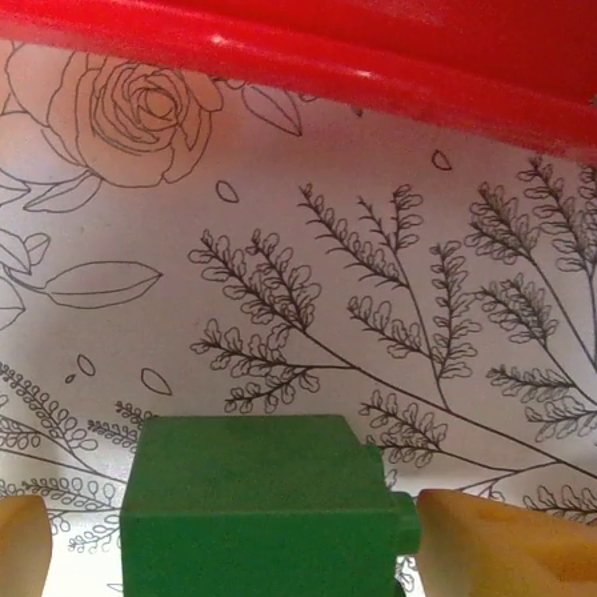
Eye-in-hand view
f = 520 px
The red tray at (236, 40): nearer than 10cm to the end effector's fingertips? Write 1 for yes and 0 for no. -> 1
